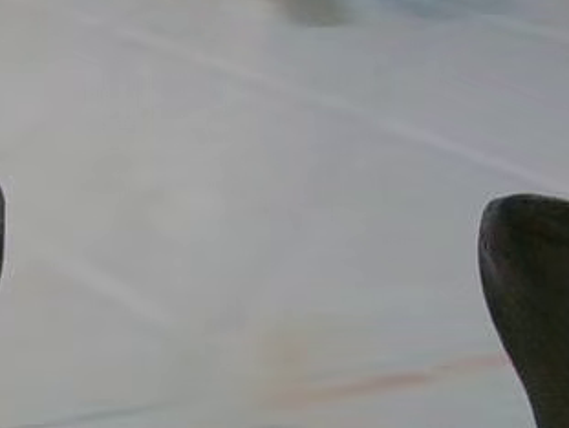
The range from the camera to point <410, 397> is 16.1 centimetres.
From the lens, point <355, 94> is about 26.0 centimetres away.
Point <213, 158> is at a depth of 22.2 centimetres.
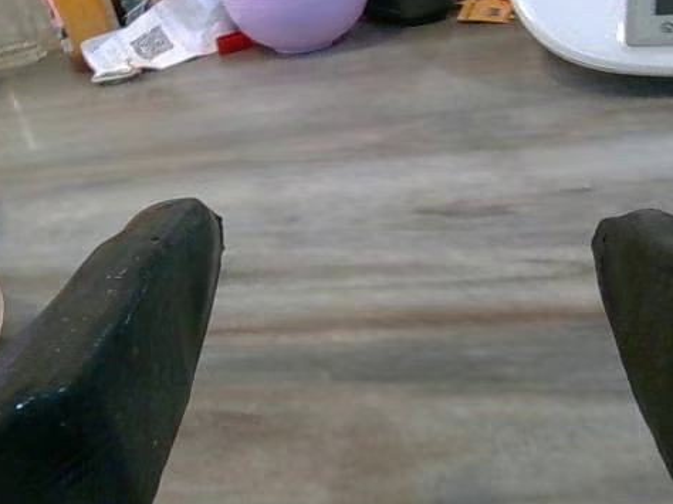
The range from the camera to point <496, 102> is 36.8 centimetres.
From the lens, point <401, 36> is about 51.2 centimetres away.
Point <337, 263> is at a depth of 25.6 centimetres.
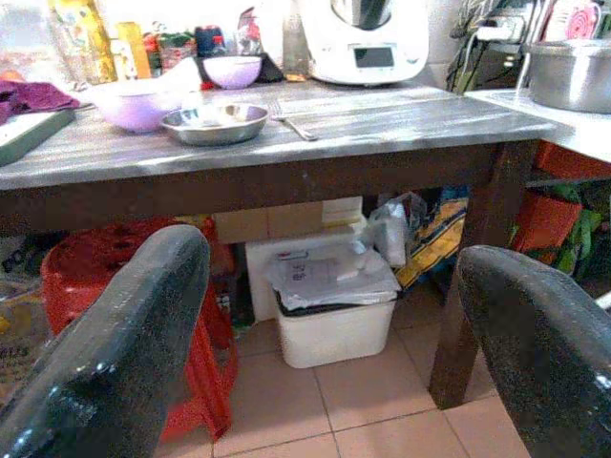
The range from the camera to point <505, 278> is 8.3 centimetres.
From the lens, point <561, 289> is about 7.3 centimetres away.
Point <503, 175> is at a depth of 65.1 centimetres.
